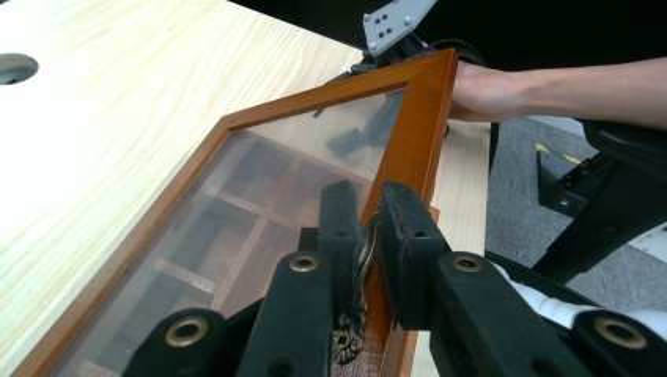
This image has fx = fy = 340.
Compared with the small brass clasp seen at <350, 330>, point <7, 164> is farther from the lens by 205mm.
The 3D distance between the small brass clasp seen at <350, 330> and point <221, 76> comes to 386mm.
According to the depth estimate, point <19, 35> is 372mm from the camera.
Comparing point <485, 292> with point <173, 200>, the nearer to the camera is point <485, 292>.
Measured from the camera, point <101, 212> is 282mm away.
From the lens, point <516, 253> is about 1257mm away.
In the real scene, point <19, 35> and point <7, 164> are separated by 182mm, point to point.
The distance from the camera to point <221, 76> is 403mm.
